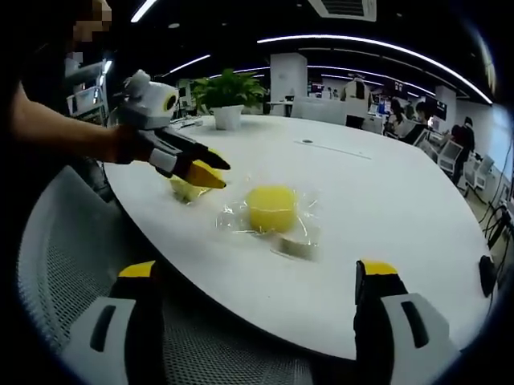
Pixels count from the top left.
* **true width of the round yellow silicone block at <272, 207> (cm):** 6.7
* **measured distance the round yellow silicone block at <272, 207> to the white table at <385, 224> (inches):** 8.1
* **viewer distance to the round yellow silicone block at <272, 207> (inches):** 9.1
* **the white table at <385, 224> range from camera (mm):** 229
